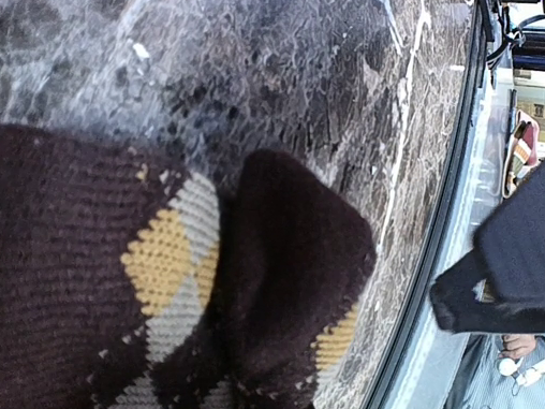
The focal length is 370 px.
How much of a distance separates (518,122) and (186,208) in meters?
0.76

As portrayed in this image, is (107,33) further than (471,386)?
No

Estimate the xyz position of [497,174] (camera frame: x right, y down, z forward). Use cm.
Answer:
(35.6, -5.1, 51.1)

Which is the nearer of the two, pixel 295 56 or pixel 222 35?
pixel 222 35

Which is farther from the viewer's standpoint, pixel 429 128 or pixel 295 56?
pixel 429 128

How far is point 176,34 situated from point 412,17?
0.477 ft

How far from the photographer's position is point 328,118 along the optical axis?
113 millimetres

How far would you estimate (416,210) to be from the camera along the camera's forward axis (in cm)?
19.9

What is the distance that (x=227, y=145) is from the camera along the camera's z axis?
8.3cm

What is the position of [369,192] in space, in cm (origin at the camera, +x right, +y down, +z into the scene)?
(3.9, -0.5, 14.5)

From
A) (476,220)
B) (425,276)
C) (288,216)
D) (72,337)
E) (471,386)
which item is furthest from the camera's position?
(471,386)

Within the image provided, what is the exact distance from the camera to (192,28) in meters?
0.07

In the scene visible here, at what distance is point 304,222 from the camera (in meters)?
0.07

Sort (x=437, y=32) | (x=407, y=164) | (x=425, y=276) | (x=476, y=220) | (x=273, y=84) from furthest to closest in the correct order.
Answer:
(x=476, y=220) > (x=425, y=276) > (x=437, y=32) > (x=407, y=164) > (x=273, y=84)

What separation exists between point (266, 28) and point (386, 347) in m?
0.19

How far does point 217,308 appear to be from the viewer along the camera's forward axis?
73mm

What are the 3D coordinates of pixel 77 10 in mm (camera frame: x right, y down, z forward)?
(-33, -33, 51)

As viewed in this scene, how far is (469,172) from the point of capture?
291 mm

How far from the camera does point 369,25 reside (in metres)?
0.13

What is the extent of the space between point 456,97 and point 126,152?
26.6cm

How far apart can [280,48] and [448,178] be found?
0.680 ft

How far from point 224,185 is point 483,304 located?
83mm

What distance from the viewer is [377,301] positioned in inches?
6.78
